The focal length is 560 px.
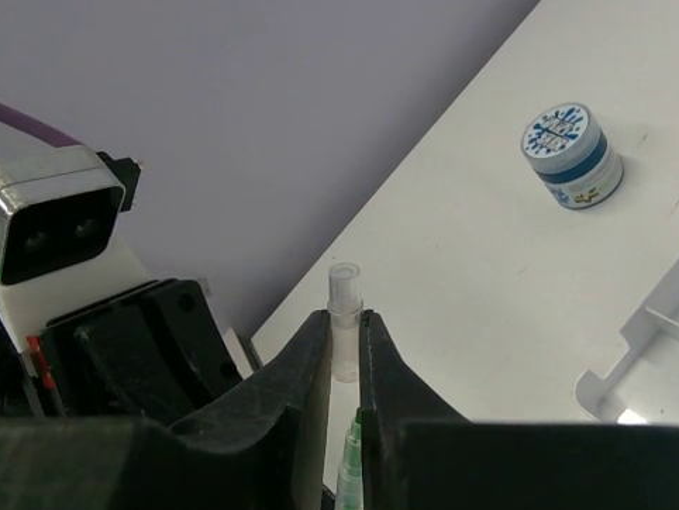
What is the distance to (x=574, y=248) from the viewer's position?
465mm

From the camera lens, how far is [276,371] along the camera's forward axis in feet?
0.330

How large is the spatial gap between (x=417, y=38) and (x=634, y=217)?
421 millimetres

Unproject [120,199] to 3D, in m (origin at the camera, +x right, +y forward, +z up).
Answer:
(-0.081, 0.208, 0.021)

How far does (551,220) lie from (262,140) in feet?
1.244

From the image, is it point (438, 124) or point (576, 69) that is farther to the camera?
point (438, 124)

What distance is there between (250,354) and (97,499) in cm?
72.4

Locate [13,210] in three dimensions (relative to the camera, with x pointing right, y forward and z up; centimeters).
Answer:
(-10.6, 18.3, 1.4)

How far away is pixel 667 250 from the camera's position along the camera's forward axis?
40.4 centimetres

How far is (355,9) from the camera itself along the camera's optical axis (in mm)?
696

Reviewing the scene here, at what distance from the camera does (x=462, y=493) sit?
0.031 meters

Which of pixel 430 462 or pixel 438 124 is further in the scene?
pixel 438 124

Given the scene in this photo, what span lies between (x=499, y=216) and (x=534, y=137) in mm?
102

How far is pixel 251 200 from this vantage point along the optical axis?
2.407ft

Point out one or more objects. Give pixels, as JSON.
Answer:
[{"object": "clear cap", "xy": [344, 288]}]

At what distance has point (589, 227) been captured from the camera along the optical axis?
0.465 meters

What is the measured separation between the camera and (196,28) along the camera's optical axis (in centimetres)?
63.8

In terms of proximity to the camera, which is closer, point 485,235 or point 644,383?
point 644,383
